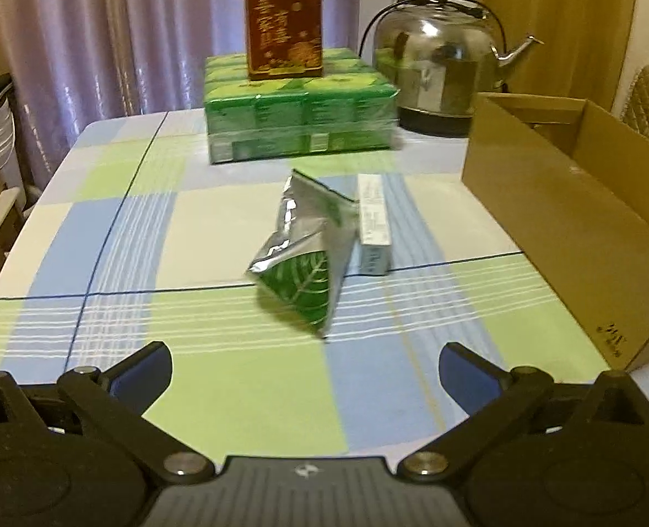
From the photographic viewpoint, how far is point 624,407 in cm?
7.2

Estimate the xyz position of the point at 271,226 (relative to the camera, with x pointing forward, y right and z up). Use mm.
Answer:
(449, -58, 41)

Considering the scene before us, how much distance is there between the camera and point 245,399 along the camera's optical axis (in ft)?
0.955

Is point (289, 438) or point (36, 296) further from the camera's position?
point (36, 296)

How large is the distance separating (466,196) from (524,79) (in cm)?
49.9

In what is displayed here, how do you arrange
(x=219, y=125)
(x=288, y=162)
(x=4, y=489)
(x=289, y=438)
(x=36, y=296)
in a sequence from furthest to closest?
1. (x=288, y=162)
2. (x=219, y=125)
3. (x=36, y=296)
4. (x=289, y=438)
5. (x=4, y=489)

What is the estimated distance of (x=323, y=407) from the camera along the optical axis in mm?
289

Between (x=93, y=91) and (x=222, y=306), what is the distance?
4.428 ft

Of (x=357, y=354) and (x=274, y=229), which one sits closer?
(x=357, y=354)

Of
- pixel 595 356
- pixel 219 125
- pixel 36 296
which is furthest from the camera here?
pixel 219 125

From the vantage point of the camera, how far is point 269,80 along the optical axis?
1.763ft

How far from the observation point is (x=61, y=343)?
0.310 metres

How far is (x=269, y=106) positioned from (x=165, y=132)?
0.228 meters

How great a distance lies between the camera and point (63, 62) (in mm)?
1154

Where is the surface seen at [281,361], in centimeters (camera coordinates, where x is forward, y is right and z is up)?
(32.0, -3.3, -7.8)

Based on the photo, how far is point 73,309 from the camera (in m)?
0.341

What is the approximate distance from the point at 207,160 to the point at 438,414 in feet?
1.470

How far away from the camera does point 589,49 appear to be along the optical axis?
0.749 meters

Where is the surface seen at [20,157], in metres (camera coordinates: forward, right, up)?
(1.274, -1.207, 0.412)

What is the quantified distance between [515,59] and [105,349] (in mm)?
714

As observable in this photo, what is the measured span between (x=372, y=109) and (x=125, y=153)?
37.7cm

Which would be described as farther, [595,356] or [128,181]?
[128,181]

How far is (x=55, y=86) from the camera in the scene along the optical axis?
1.207 metres
